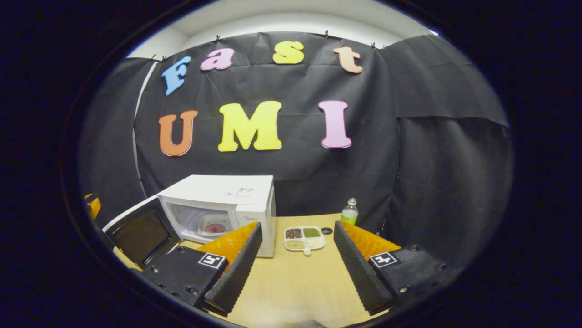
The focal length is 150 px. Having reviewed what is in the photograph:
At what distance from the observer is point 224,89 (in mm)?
650

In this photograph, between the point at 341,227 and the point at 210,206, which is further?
the point at 210,206

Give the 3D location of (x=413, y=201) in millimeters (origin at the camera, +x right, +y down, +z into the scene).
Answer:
(701, 221, 613)

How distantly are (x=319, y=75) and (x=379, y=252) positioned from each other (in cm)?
92.9

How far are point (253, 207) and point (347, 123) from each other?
2.260 feet

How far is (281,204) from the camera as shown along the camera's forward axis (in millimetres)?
822

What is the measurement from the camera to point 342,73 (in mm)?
692

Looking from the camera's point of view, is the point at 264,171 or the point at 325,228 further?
the point at 264,171

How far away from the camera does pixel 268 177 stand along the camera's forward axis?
60.5 cm

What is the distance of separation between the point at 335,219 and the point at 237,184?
1.619 feet

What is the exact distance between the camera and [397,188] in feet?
2.50

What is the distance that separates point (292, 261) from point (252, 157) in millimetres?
603

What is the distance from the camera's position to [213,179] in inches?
22.15

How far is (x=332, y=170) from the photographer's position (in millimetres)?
794

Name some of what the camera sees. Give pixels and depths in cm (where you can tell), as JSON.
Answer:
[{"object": "wooden table", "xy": [295, 282]}, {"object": "plate", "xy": [213, 226], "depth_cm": 48.3}, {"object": "green bottle", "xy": [349, 214], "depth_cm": 46.1}, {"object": "microwave", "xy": [227, 194], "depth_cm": 41.8}, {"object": "black cap", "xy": [326, 230], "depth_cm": 56.6}]

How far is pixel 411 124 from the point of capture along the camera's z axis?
61.2cm

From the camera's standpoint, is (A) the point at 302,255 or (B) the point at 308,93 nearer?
(A) the point at 302,255

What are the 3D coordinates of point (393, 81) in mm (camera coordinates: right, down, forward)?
(691, -672, 644)
